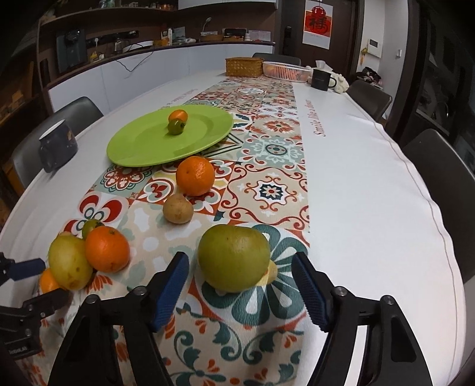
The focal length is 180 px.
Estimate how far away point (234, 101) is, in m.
0.419
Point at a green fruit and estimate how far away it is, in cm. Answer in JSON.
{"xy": [234, 257], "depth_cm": 10.3}
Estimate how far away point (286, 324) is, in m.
0.111
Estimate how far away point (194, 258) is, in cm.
14.6
